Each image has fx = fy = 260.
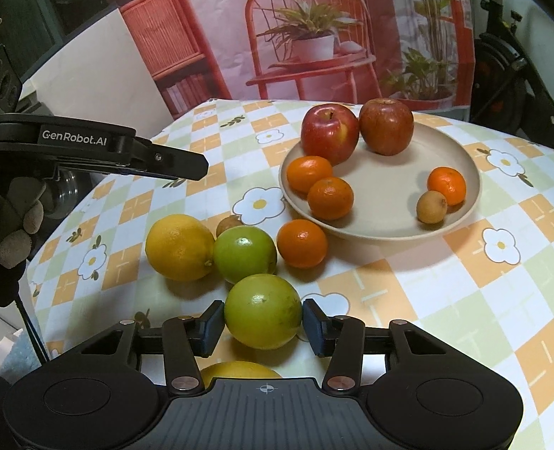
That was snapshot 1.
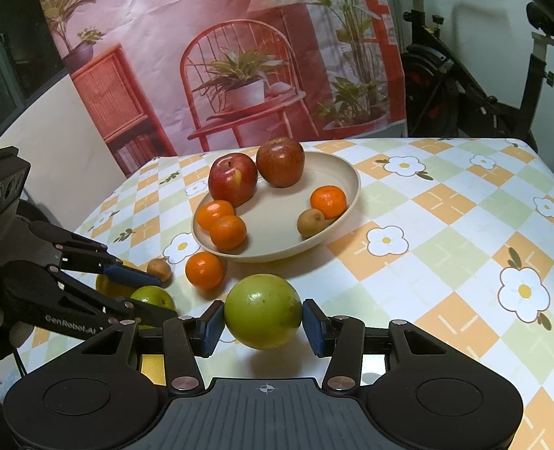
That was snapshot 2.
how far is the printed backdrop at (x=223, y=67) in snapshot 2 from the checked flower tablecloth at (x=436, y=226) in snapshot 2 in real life The distance is about 84.6 centimeters.
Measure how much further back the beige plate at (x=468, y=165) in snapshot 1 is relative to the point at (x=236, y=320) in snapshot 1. My estimate is 8.0 centimeters.
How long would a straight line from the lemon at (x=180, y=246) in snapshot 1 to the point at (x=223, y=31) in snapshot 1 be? About 77.0 centimeters, straight-line.
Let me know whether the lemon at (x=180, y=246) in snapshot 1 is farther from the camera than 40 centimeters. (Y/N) N
